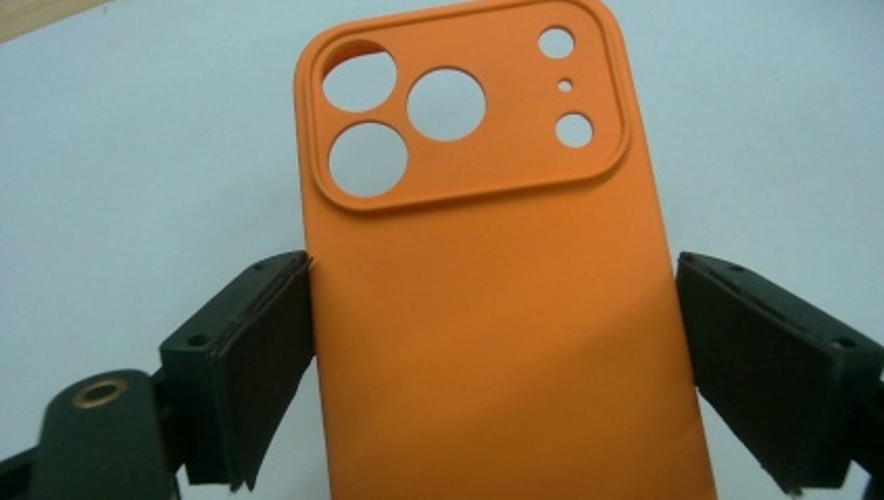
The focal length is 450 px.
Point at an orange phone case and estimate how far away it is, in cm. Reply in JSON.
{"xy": [507, 384], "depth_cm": 8.3}
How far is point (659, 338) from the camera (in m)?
0.083
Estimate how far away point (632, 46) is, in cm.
25.2
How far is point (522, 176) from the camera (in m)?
0.086
